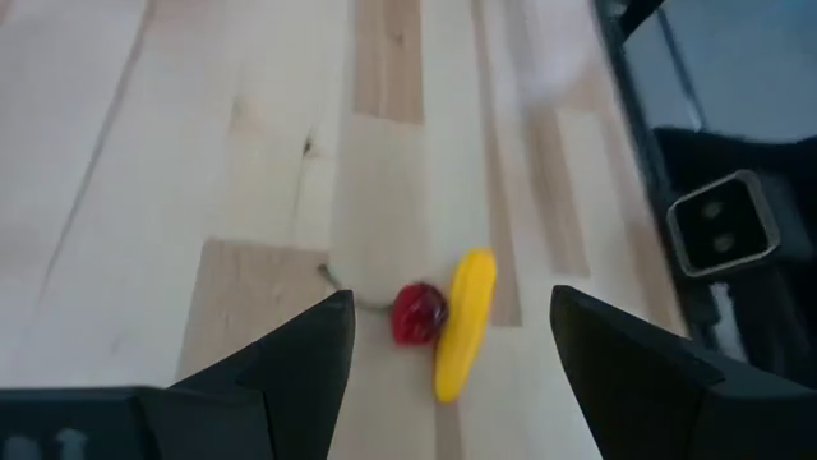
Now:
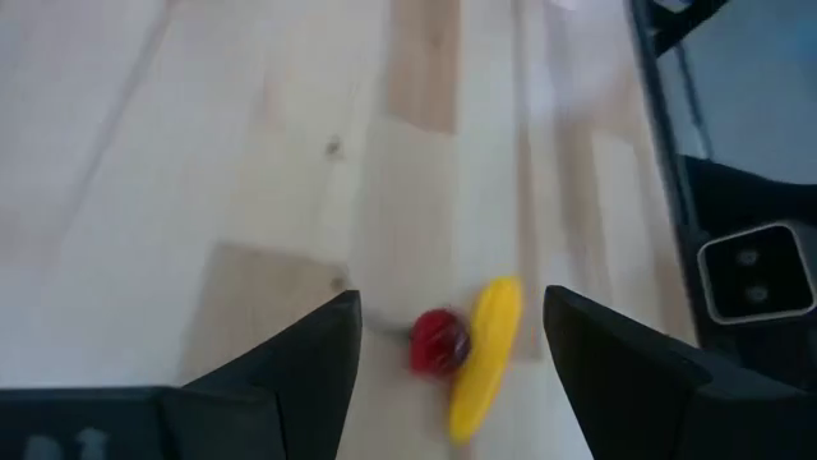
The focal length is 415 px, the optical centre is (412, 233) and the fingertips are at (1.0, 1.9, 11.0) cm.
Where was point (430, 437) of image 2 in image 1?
[417, 402]
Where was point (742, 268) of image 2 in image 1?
[708, 222]
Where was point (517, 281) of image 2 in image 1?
[491, 252]
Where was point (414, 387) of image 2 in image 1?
[398, 357]
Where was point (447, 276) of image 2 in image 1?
[423, 254]
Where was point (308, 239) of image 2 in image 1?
[291, 232]
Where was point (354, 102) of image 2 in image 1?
[324, 103]
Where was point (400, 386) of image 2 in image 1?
[385, 357]
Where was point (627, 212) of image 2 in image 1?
[597, 183]
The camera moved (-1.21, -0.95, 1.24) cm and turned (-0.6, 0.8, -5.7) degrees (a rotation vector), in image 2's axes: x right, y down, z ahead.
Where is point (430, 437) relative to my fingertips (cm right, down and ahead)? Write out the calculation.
In image 1: (417, 402)
Lens distortion: small
With the camera's turn undone = (417, 402) rotated by (0.6, -0.8, 5.7) degrees = (395, 396)
Disparity in y = 396 - 437 = -41 px
Pixels from centre = 396 - 233 = 163 px
Depth = (focal length · move down - pixels from centre · move ahead) / disparity = (415 · (-0.95) - 163 · 1.24) / (-41) = (-394.25 - 202.12) / (-41) = -596.37 / (-41) = 14.5 cm
Right of the camera = (x - centre x) · depth / focal length = (430 - 412) · 14.5 / 415 = 0.6 cm
Down from the camera = (y - centre y) · depth / focal length = (437 - 233) · 14.5 / 415 = 7.1 cm
Offset = (right, down, depth) - fingertips = (0.6, 7.1, 14.5) - (1.0, 1.9, 11.0) = (-0.4, 5.2, 3.5) cm
Is that point where the fingertips would close? no
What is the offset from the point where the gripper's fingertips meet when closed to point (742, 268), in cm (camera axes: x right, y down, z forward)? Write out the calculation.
In image 1: (708, 222)
Lens distortion: small
With the camera's turn undone = (708, 222) rotated by (0.6, -0.8, 5.7) degrees = (699, 247)
Disparity in x = 699 - 742 = -43 px
Pixels from centre = 699 - 412 = 287 px
Depth = (focal length · move right - pixels from centre · move ahead) / disparity = (415 · (-1.21) - 287 · 1.24) / (-43) = (-502.15 - 355.88) / (-43) = -858.03 / (-43) = 20.0 cm
Right of the camera ≈ 16.1 cm
Down from the camera ≈ 1.7 cm
Offset = (right, down, depth) - fingertips = (16.1, 1.7, 20.0) - (1.0, 1.9, 11.0) = (15.1, -0.2, 9.0) cm
Is that point where the fingertips would close? no
